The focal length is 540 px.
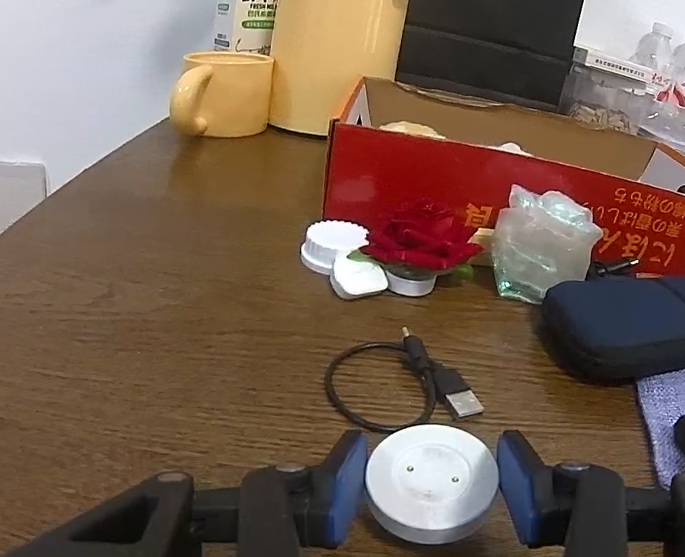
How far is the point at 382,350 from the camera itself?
0.24m

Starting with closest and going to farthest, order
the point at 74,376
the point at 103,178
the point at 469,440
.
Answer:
the point at 469,440 < the point at 74,376 < the point at 103,178

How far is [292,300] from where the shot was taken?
0.27 m

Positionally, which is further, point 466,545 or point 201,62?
point 201,62

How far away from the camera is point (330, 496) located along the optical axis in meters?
0.10

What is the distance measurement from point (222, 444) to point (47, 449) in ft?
0.22

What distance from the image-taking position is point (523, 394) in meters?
0.22

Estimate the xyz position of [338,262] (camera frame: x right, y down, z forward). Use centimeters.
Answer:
(-0.2, -0.8, 27.9)

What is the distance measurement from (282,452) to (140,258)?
0.527 feet

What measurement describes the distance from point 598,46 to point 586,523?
0.81 metres

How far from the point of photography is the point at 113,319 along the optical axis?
9.50 inches

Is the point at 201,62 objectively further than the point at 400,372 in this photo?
Yes

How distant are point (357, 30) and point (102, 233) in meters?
0.33

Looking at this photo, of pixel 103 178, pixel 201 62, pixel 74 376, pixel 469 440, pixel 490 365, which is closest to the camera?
pixel 469 440

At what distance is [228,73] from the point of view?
488 millimetres

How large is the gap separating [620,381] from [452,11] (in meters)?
0.54

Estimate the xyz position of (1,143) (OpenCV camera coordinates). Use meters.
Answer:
(-0.654, -0.256, 0.858)

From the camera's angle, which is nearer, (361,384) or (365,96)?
(361,384)

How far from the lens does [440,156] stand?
12.25 inches

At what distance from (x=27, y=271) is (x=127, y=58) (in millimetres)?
639

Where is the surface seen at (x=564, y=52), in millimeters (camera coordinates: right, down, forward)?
(271, -294, 608)

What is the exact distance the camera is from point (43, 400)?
0.19 meters

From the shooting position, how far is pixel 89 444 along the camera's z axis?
17.4 cm
